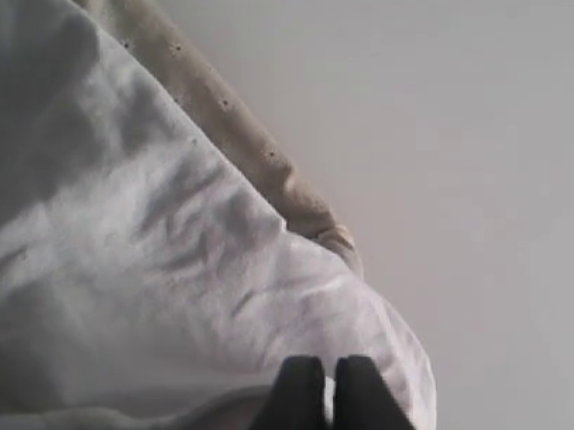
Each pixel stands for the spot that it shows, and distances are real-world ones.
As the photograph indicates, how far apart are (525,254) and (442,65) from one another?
0.495 feet

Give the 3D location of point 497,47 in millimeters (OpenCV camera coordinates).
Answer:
(143, -114, 466)

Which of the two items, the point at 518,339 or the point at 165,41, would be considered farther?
the point at 518,339

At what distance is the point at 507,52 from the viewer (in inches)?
18.39

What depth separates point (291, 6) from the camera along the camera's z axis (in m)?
0.455

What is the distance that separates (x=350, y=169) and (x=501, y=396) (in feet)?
0.703

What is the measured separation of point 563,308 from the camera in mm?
512

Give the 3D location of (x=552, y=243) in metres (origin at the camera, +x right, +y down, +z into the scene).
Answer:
(0.193, 0.021, 0.499)

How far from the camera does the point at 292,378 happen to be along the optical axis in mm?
105

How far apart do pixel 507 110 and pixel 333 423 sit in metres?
0.413

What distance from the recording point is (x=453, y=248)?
0.498 m

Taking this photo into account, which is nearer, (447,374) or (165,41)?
(165,41)

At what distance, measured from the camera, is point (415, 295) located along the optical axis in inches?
19.88

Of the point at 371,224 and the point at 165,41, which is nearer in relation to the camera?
the point at 165,41

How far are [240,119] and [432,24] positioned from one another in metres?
0.154

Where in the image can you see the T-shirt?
(114, 257)

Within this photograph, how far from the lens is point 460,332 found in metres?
0.513

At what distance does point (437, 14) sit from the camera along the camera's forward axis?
18.12 inches
